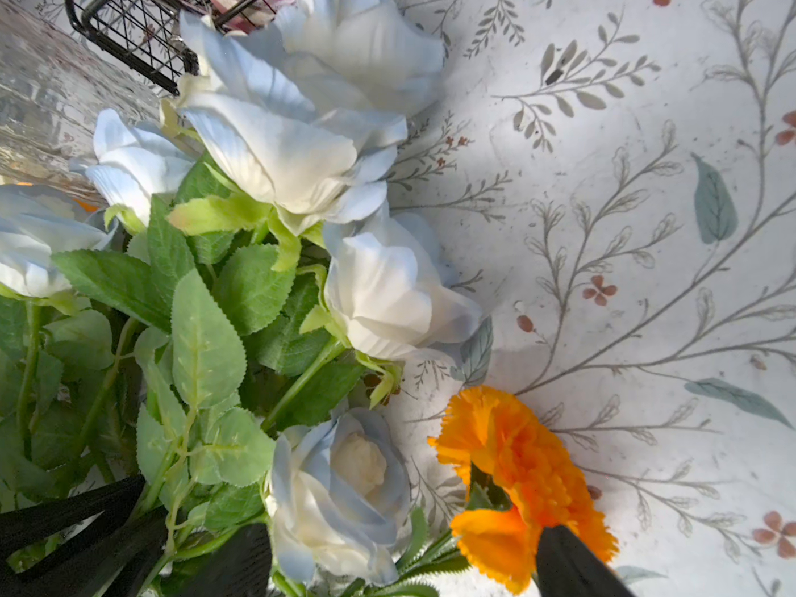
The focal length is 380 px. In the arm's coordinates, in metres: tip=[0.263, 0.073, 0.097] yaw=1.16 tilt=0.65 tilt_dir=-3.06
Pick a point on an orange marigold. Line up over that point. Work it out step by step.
Orange marigold: at (521, 466)
Going straight down, the gripper lands at: (464, 475)
Offset right in the image ≈ 0.024 m
Offset up in the image ≈ 0.009 m
Image right, in the arm's axes = (cos(yaw), sin(yaw)) = (cos(1.16), sin(1.16)) = (0.399, 0.917)
Image up, in the arm's axes = (-sin(yaw), cos(yaw)) = (-0.917, 0.399)
Move = offset right · image right + offset up · image up = 0.024 · (0.399, 0.917) + 0.009 · (-0.917, 0.399) = (0.001, 0.026) m
New position = tip + move = (0.263, 0.073) + (0.001, 0.026) = (0.264, 0.099) m
Distance to move = √(0.001² + 0.026²) = 0.026 m
Already lined up (within 0.02 m)? 0.026 ≥ 0.02, so no
